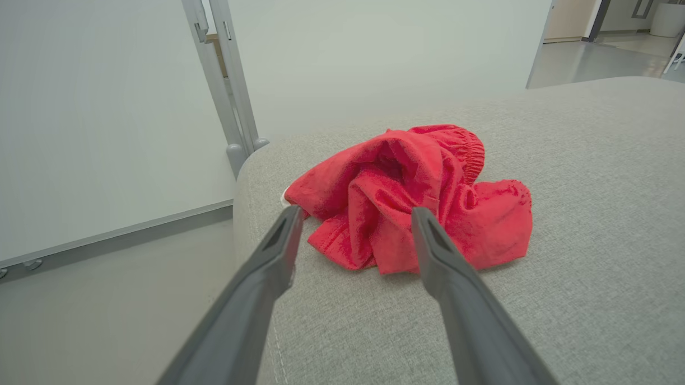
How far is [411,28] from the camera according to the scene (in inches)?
28.05

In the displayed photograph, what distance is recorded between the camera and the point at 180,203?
729 millimetres

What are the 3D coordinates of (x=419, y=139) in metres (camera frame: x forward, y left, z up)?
(0.195, -0.055, 0.038)

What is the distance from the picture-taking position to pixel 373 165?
20.8cm

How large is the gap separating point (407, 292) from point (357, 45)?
651 millimetres

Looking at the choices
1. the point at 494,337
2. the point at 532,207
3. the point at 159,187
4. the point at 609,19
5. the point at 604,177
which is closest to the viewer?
the point at 494,337

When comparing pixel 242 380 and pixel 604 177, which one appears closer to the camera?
pixel 242 380

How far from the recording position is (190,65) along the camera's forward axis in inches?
22.74

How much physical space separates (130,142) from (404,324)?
696 millimetres

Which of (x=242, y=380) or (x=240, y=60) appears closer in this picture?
(x=242, y=380)

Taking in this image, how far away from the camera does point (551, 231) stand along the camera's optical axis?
24.5cm

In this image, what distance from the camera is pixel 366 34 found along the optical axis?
2.227 feet

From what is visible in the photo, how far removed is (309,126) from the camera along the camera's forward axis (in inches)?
29.57

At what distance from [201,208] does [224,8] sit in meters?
0.491

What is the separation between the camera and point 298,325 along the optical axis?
0.210 meters

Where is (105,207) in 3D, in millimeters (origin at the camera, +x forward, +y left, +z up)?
(660, 577, -36)

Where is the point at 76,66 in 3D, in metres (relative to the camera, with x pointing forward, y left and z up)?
(0.504, 0.507, 0.240)

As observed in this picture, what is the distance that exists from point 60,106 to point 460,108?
0.767 m

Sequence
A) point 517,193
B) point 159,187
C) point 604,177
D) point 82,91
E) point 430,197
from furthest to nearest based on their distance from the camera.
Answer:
point 159,187 > point 82,91 > point 604,177 > point 517,193 > point 430,197

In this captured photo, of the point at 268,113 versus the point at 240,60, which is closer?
the point at 240,60

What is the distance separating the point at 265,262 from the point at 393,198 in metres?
0.122

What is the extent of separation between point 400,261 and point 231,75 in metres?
0.601

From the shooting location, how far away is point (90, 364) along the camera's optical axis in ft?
1.660
